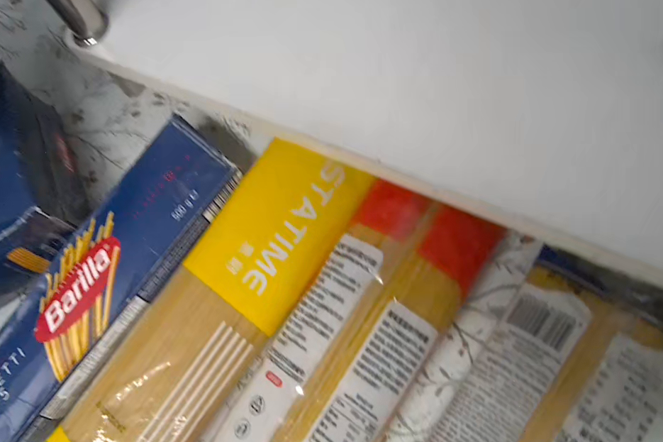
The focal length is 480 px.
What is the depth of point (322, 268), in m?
0.31
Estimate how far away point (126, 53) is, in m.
0.34
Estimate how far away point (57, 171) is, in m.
0.36
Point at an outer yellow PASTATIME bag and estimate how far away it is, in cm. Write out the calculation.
Position in the image: (152, 396)
Edges: (153, 303), (246, 365)
Apparent size = √((246 - 153)² + (365 - 303)²) = 112 px
Actual size ≈ 7.4 cm
Depth = focal length · actual size / apparent size = 480 · 7.4 / 112 = 31.7 cm
